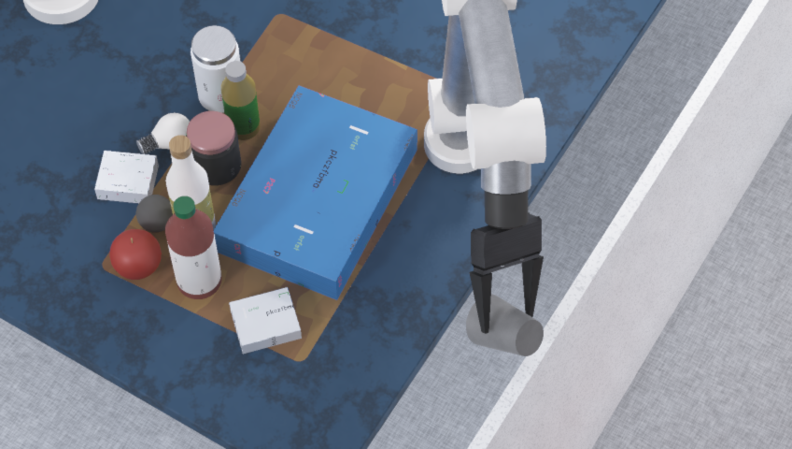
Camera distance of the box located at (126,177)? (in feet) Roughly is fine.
Roughly 9 feet from the viewpoint.
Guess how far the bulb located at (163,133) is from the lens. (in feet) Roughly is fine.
Somewhere near 9 feet.
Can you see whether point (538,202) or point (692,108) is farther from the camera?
The farther one is point (538,202).
